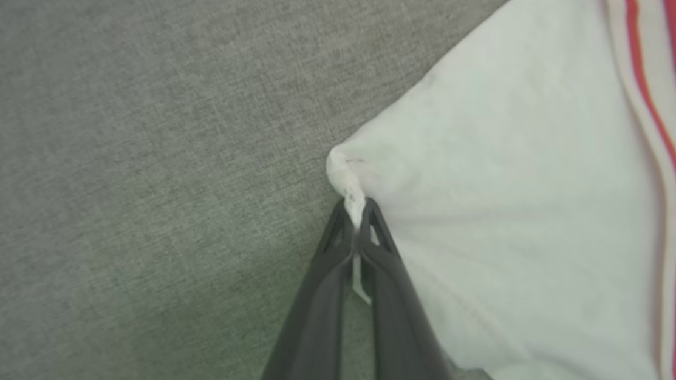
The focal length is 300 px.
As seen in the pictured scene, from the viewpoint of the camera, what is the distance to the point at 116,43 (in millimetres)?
88

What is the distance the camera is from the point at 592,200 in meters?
0.092

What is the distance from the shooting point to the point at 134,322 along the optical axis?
0.308ft

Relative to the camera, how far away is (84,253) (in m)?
0.092

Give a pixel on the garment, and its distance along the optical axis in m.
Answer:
(503, 191), 0.091 m

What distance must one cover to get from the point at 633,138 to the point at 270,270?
0.409 ft

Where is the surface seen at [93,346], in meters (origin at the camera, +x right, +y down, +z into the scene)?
(-0.080, 0.051, 0.095)

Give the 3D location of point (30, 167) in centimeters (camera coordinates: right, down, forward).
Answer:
(-9.6, -0.7, 9.0)

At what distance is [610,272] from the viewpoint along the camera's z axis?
9.5cm

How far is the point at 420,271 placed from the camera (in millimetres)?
95

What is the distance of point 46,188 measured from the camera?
90 mm

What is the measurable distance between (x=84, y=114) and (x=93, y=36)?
2.4 centimetres

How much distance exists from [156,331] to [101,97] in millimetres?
75

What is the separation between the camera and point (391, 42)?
8.8cm

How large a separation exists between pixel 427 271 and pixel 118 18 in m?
0.123
